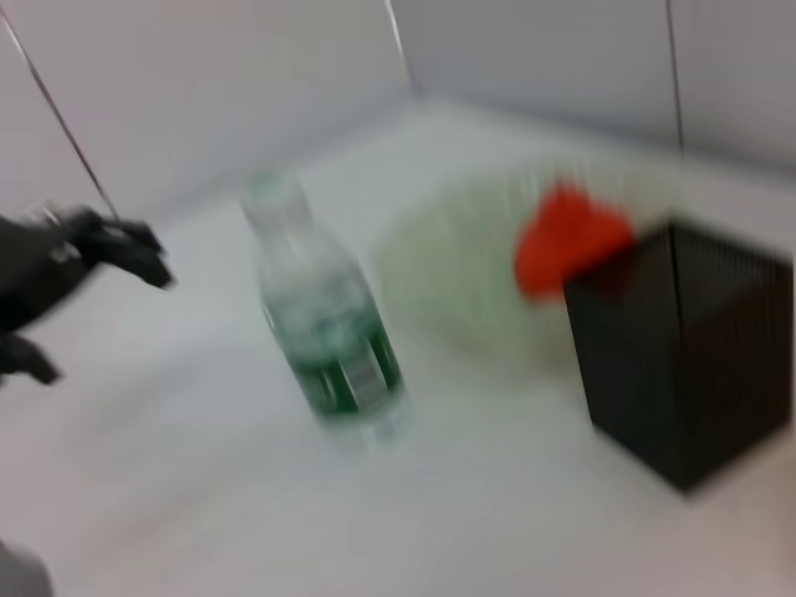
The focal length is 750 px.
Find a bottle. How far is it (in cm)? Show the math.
Position in the image: (330, 323)
Edge pixels: (265, 182), (363, 411)
Size in pixels = √((363 - 265)² + (411 - 182)²) = 249 px
Physical size ≈ 13.8 cm
Distance = focal length × physical size / size in pixels = 750 × 13.8 / 249 = 41.6 cm
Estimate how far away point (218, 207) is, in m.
0.879
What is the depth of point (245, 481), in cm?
46.4
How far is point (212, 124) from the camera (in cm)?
87.4
